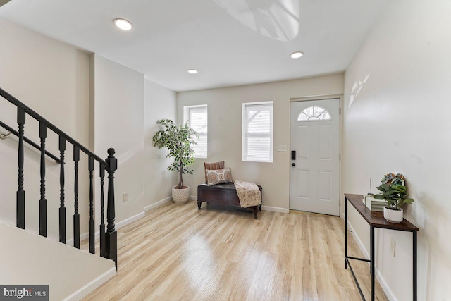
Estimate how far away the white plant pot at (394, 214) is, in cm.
127.8
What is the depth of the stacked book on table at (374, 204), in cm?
149.1
